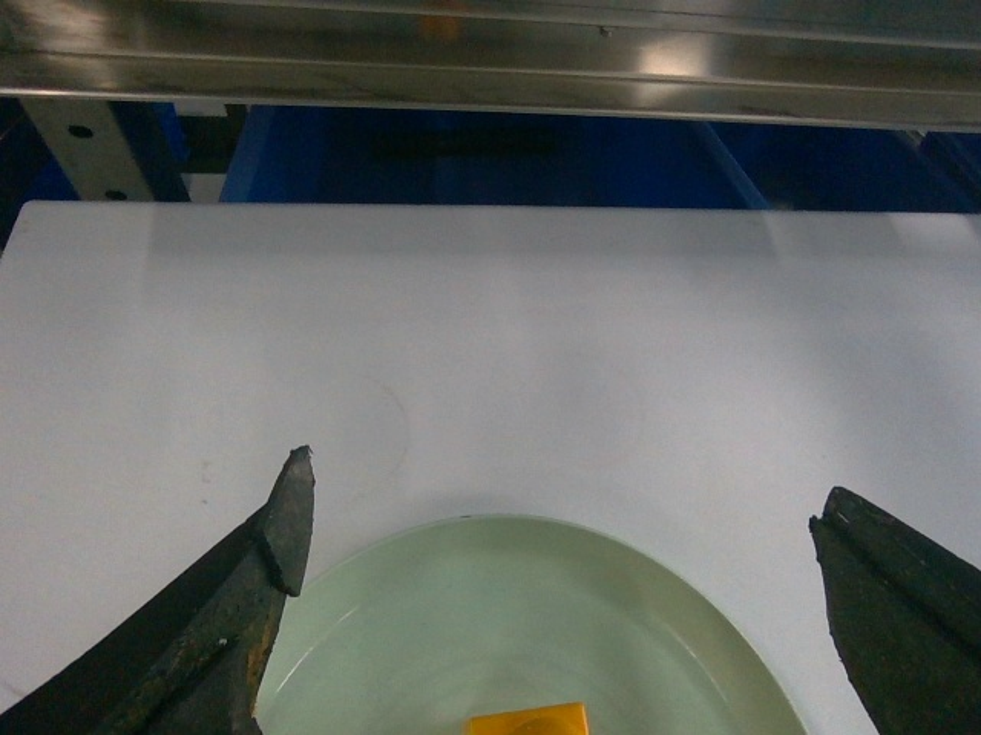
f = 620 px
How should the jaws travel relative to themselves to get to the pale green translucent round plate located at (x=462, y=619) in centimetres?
Left: 2.2 centimeters, down: 9.8 centimeters, forward: 5.7 centimeters
